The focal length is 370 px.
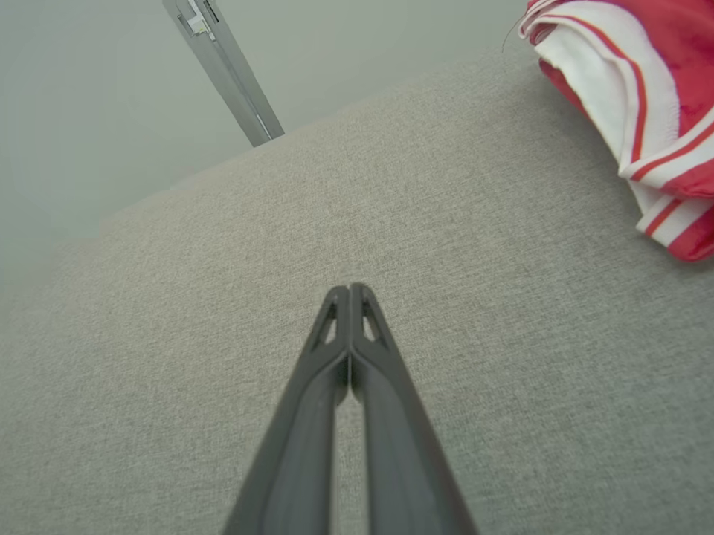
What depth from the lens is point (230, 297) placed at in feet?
0.771

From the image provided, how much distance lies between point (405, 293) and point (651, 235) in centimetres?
10.8

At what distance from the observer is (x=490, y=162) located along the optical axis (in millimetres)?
234

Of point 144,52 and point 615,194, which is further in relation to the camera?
point 144,52

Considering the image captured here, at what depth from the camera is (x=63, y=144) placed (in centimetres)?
68.9

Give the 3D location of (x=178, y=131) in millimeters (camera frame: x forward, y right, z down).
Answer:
(705, -353, -269)

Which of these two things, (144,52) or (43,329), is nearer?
(43,329)

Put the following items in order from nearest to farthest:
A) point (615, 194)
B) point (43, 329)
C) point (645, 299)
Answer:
1. point (645, 299)
2. point (615, 194)
3. point (43, 329)

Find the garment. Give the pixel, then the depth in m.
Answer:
(700, 111), 0.158 m

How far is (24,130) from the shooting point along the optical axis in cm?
66.1

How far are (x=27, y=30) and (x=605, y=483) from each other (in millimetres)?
903

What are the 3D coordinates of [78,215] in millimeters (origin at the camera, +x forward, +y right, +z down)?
(796, -638, -120)

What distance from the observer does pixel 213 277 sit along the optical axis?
256 mm

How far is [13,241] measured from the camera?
2.697ft

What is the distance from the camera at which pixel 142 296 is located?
0.900 ft

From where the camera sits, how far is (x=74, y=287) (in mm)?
333

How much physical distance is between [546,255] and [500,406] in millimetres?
76

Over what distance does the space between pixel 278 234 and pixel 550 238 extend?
169 millimetres
